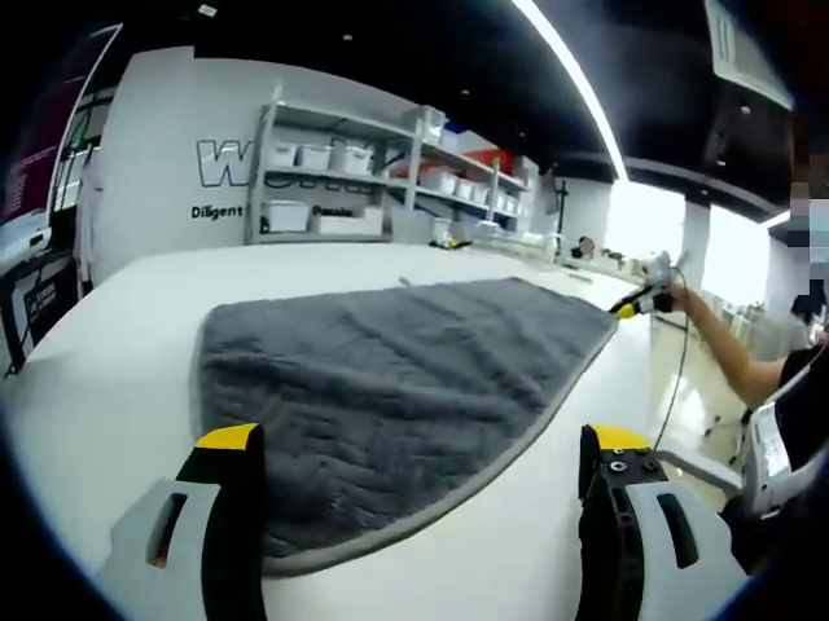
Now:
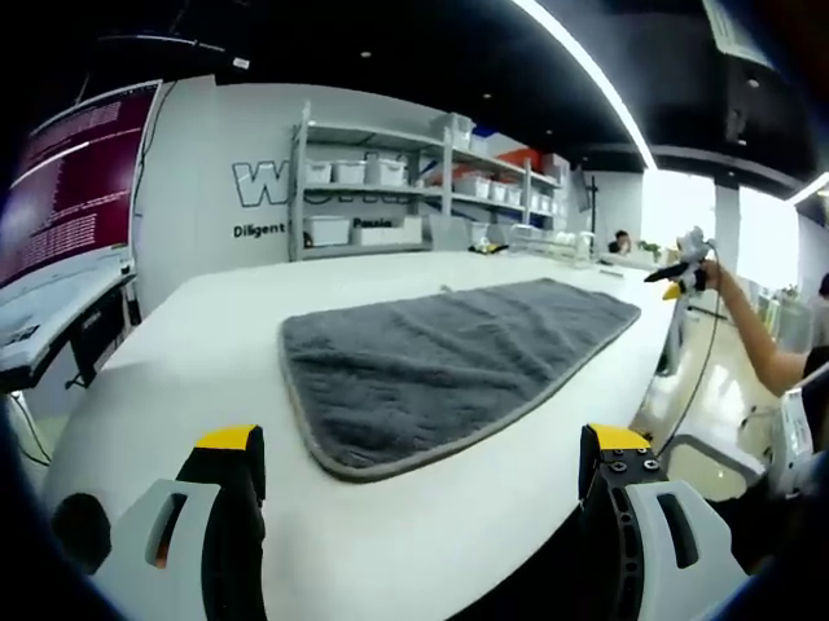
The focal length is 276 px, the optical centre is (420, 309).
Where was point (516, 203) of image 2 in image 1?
[481, 202]
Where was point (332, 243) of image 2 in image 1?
[289, 230]
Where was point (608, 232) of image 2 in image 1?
[572, 237]
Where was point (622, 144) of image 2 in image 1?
[596, 153]
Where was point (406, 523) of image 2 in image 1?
out of view
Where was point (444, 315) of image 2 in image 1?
[403, 313]
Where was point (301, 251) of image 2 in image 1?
[256, 236]
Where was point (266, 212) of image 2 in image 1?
[225, 194]
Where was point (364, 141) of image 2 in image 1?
[333, 127]
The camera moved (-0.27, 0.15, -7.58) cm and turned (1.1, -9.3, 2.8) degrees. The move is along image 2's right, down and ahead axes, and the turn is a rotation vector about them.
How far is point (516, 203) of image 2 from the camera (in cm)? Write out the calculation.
Match in image 1: (481, 202)
Lens distortion: too large to triangulate
Estimated depth ~ 351.3 cm
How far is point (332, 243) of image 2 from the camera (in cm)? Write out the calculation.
Match in image 1: (289, 230)
Lens distortion: too large to triangulate
Estimated depth ~ 243.9 cm
